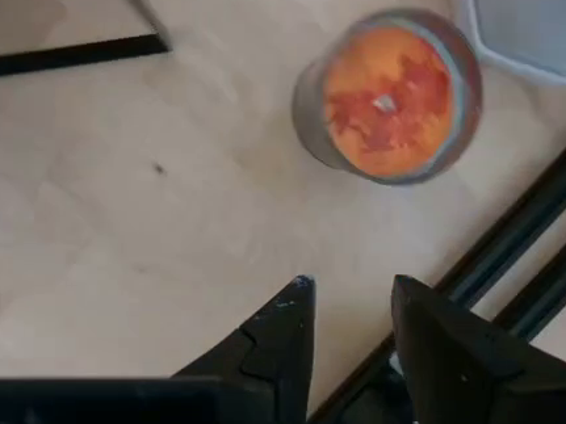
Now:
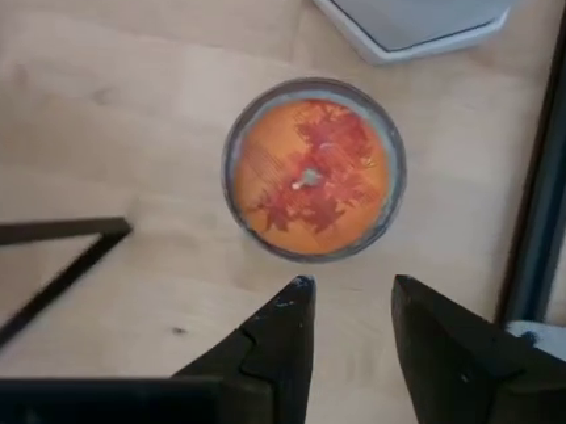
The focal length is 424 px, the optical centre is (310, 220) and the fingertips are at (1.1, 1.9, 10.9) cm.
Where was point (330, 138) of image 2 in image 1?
[419, 83]
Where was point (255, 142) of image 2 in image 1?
[360, 46]
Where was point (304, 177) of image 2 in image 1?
[380, 100]
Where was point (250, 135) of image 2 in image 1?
[362, 37]
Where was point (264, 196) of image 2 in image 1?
[340, 94]
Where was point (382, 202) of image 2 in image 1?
[426, 160]
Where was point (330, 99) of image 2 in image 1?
[439, 51]
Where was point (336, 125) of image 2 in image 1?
[429, 75]
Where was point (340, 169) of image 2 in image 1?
[411, 113]
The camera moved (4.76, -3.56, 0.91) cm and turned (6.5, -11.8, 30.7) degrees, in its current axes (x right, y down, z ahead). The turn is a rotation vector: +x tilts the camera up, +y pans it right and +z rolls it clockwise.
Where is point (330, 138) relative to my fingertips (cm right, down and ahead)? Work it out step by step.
Match in image 1: (419, 83)
Lens distortion: small
With the camera's turn undone = (419, 83) rotated by (-6.5, 11.8, -30.7) degrees = (431, 67)
Parallax in x = 431 - 330 = 101 px
Pixels from centre = 431 - 310 = 121 px
Depth = (focal length * move right - pixels from centre * move ahead) / parallax = (424 * 4.76 - 121 * 0.91) / 101 = (2018.24 - 110.11) / 101 = 1908.13 / 101 = 18.9 cm
Right of the camera = (x - centre x) * depth / focal length = (330 - 310) * 18.9 / 424 = 0.9 cm
Down from the camera = (y - centre y) * depth / focal length = (138 - 220) * 18.9 / 424 = -3.7 cm
Offset = (right, down, depth) - fingertips = (0.9, -3.7, 18.9) - (1.1, 1.9, 10.9) = (-0.2, -5.6, 8.0) cm
Between the fingers? no
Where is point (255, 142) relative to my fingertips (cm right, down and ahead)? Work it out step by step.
Match in image 1: (360, 46)
Lens distortion: small
With the camera's turn undone = (360, 46) rotated by (-6.5, 11.8, -30.7) degrees = (360, 71)
Parallax in x = 360 - 255 = 105 px
Pixels from centre = 360 - 310 = 50 px
Depth = (focal length * move right - pixels from centre * move ahead) / parallax = (424 * 4.76 - 50 * 0.91) / 105 = (2018.24 - 45.5) / 105 = 1972.74 / 105 = 18.8 cm
Right of the camera = (x - centre x) * depth / focal length = (255 - 310) * 18.8 / 424 = -2.4 cm
Down from the camera = (y - centre y) * depth / focal length = (142 - 220) * 18.8 / 424 = -3.5 cm
Offset = (right, down, depth) - fingertips = (-2.4, -3.5, 18.8) - (1.1, 1.9, 10.9) = (-3.5, -5.4, 7.9) cm
Between the fingers? no
